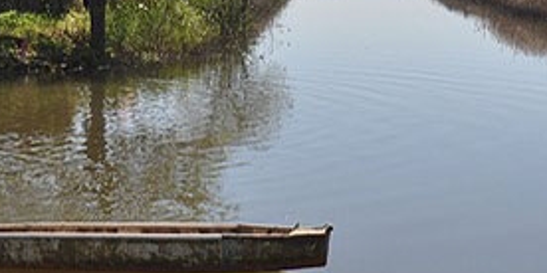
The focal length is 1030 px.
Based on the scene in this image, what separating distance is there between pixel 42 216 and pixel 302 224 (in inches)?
121

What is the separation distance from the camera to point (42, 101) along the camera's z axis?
832 inches

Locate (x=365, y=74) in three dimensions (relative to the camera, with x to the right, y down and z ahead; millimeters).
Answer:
(2307, -1573, 26390)

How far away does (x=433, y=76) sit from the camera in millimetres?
26555

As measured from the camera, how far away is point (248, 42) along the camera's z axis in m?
35.2

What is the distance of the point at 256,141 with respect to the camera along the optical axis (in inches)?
676

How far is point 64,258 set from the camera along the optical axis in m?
9.80

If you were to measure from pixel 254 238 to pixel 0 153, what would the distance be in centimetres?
727

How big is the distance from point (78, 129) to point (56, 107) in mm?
2436

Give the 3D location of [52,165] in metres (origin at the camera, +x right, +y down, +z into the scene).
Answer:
(-3.24, 0.42, 15.00)

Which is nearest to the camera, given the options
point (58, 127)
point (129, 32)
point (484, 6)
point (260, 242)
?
point (260, 242)

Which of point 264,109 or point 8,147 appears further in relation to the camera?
point 264,109

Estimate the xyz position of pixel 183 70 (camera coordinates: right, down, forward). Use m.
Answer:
(-2.38, -1.75, 27.17)

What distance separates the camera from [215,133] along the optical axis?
17887 mm

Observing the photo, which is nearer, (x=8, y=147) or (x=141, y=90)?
(x=8, y=147)

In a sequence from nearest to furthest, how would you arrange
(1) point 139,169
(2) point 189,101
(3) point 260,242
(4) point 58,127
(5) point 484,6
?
1. (3) point 260,242
2. (1) point 139,169
3. (4) point 58,127
4. (2) point 189,101
5. (5) point 484,6

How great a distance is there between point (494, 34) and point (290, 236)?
109ft

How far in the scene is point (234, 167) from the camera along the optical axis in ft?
50.0

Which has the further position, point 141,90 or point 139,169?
point 141,90

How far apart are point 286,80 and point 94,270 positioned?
52.0ft

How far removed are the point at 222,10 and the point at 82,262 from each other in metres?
24.5

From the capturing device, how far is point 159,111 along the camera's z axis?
2020 centimetres

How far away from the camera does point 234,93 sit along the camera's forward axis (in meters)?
23.0
